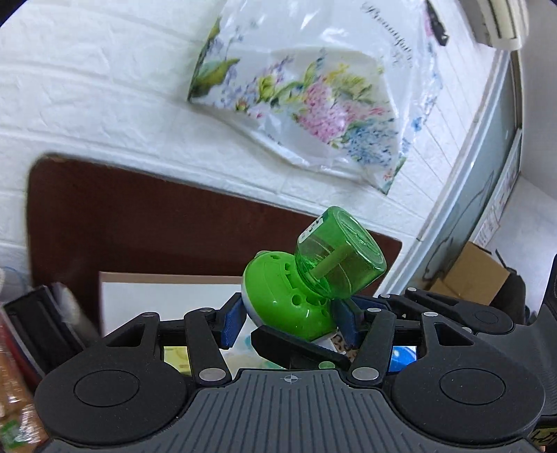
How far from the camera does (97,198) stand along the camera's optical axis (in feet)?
0.800

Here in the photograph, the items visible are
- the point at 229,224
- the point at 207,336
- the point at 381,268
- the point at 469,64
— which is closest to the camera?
the point at 207,336

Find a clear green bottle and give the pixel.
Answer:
[342,265]

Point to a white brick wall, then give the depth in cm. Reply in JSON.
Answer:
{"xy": [104, 87], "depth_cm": 19.6}

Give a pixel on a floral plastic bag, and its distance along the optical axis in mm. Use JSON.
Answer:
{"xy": [313, 90], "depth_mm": 302}

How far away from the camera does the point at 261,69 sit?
0.763ft

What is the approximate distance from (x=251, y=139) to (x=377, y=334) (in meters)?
0.321

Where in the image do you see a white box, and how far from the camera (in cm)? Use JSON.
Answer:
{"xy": [167, 296], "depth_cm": 33.3}

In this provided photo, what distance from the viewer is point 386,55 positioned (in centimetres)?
27.4

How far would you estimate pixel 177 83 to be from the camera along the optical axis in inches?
9.63

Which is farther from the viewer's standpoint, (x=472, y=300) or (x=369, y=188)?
(x=472, y=300)

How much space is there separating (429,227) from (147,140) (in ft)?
3.062

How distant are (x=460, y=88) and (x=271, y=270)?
2.770ft

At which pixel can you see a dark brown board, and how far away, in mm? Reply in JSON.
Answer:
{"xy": [139, 223], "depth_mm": 293}

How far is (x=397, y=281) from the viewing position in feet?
3.161

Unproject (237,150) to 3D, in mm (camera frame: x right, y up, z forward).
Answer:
(-69, 119, 339)

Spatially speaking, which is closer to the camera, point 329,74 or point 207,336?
point 207,336

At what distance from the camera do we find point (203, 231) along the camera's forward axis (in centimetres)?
35.4

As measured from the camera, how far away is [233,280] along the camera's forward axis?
39.5 cm

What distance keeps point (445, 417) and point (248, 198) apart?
0.357m

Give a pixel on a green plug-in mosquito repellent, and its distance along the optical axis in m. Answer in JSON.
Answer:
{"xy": [296, 300], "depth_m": 0.122}

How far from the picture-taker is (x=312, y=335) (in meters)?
0.118

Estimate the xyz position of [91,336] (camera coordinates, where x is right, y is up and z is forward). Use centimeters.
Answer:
(-25.5, -12.8, 24.8)
